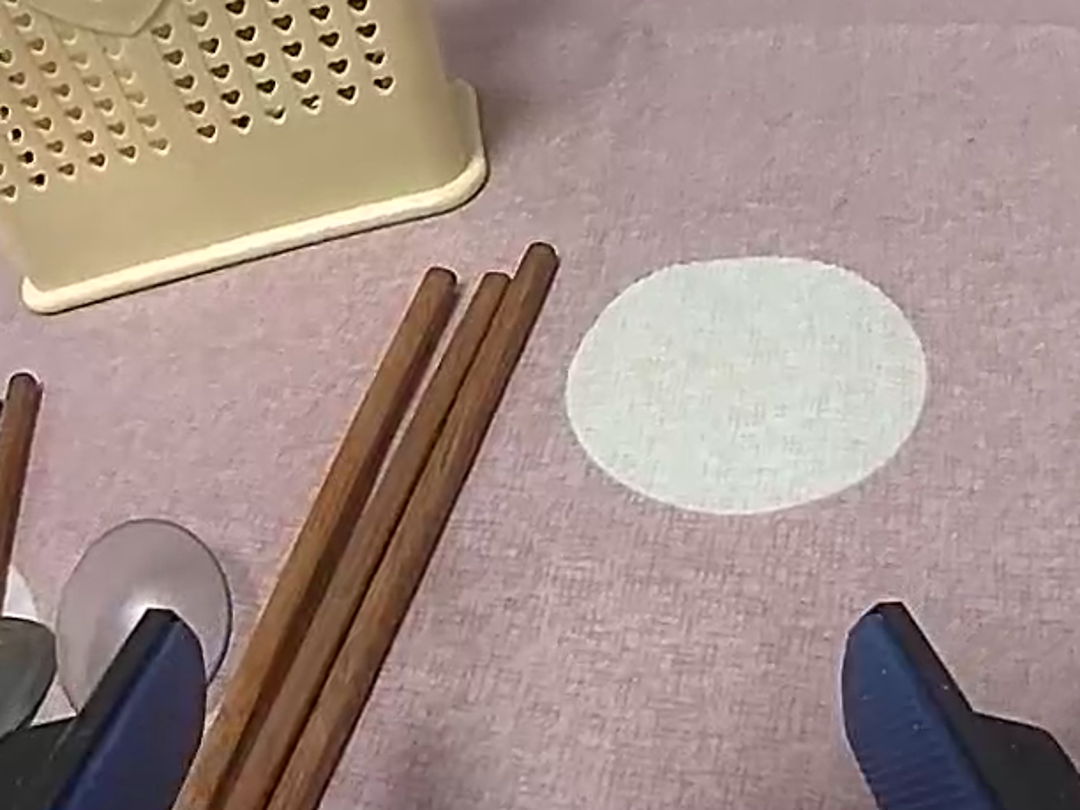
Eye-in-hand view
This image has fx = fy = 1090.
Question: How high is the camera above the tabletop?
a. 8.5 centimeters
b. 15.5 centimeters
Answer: b

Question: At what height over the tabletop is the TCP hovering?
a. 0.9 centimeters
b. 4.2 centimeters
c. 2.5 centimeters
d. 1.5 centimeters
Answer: b

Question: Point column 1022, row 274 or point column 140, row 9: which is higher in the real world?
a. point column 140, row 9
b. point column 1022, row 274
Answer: a

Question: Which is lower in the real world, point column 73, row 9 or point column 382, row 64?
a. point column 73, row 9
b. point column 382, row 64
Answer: b

